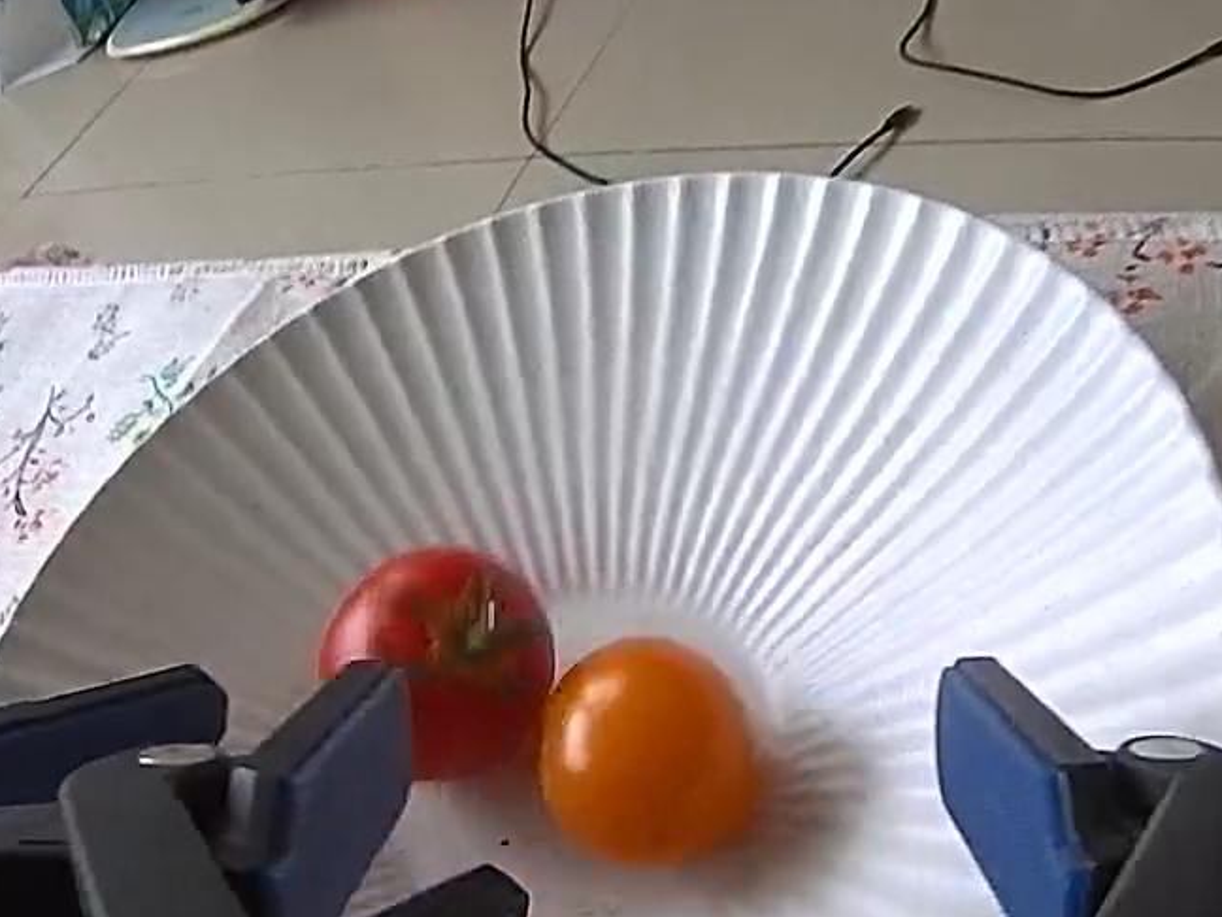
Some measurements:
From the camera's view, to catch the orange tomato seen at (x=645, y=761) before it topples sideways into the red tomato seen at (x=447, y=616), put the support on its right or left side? Left
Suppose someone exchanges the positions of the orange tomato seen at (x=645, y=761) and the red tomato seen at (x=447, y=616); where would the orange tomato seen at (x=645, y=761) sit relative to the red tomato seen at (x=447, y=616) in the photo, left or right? Left
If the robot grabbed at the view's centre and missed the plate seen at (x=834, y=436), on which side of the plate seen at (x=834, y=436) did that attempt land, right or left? Left
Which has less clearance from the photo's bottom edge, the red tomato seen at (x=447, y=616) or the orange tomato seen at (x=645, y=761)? The orange tomato
